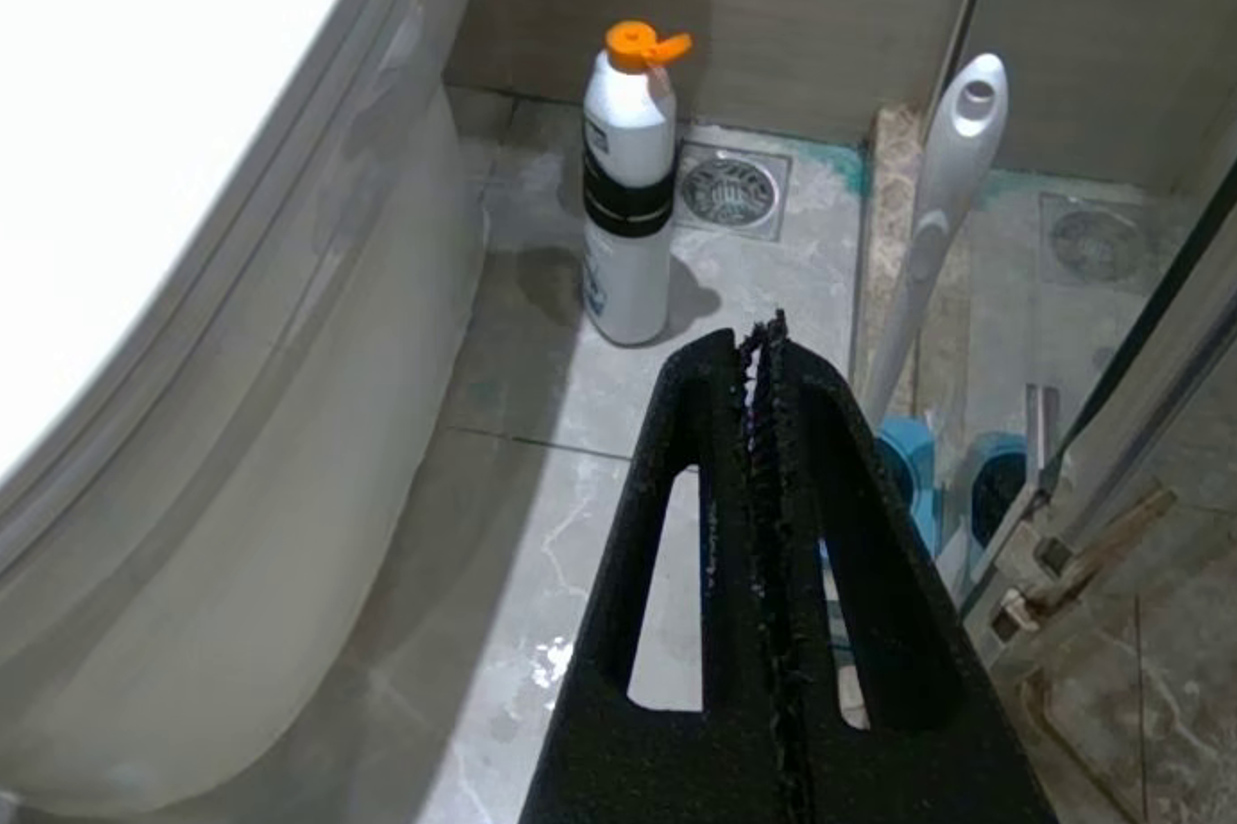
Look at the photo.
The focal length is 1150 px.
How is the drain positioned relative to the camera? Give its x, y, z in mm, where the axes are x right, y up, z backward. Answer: (189, 79, -461)
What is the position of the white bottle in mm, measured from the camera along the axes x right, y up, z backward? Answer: (4, 212, -728)
